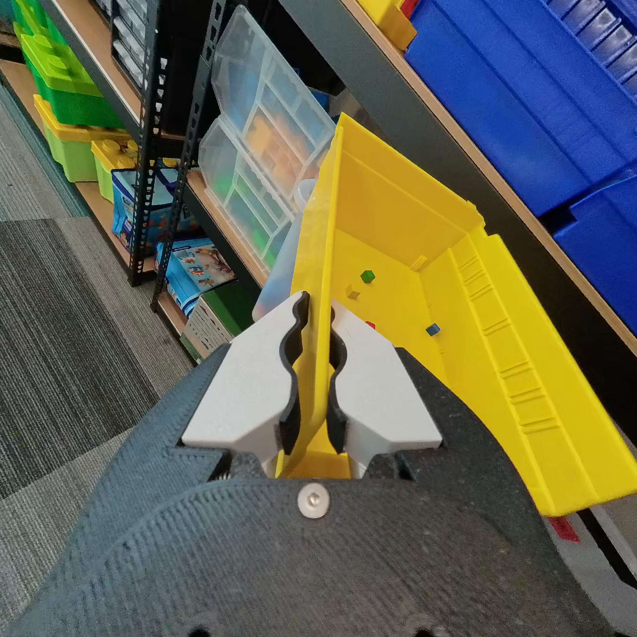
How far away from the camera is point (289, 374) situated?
8.3cm

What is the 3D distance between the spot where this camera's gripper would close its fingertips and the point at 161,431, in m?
0.10

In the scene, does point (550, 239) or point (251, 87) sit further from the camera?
point (251, 87)

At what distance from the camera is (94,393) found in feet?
3.01

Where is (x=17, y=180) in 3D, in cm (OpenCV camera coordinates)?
(-123.6, -56.7, 109.6)

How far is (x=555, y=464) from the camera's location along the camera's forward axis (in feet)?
0.62

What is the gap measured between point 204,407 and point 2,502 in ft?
3.72

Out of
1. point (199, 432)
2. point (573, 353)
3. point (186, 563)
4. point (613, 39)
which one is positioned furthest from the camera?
point (613, 39)

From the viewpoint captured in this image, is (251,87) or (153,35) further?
(153,35)

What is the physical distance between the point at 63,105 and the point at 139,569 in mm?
1412

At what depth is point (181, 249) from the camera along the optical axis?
1.08 metres

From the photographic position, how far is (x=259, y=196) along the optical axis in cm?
58.2

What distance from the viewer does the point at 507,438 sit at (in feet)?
0.72

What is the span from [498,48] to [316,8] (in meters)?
0.24

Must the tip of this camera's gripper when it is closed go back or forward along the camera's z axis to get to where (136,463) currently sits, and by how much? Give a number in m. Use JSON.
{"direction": "back", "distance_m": 0.093}

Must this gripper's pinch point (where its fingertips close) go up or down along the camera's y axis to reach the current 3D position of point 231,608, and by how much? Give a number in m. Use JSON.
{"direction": "down", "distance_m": 0.056}

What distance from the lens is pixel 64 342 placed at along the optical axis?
93.7 centimetres

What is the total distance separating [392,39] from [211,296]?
0.72m

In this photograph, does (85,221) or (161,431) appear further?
(85,221)

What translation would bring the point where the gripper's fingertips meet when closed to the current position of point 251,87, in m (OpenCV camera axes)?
(-0.123, -0.410, 0.338)

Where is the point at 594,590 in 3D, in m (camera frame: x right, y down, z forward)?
(0.396, 0.391, 0.384)

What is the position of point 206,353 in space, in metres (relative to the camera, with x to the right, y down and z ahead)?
(-0.410, 0.128, 0.976)

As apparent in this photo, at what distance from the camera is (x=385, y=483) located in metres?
0.05

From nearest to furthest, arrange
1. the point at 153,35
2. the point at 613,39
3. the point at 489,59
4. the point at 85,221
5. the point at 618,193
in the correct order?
the point at 618,193, the point at 489,59, the point at 613,39, the point at 153,35, the point at 85,221

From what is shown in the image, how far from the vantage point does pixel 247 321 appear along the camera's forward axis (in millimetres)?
876

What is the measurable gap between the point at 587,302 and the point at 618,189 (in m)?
0.11

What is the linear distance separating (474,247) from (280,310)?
0.983 feet
